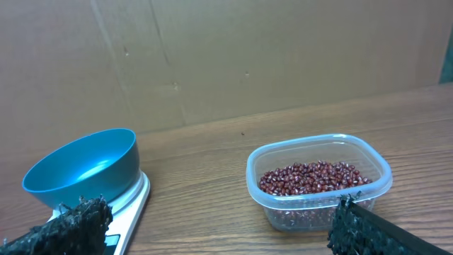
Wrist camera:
**Question:** Would you say the blue bowl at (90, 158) is left or right of the gripper?
**Answer:** left

**Question:** For alignment with the scale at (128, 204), would you move the gripper left or right?
**Answer:** left

**Question:** how far forward must the claw go to be level with the scale
(in centimetres) Number only.
**Answer:** 19.9

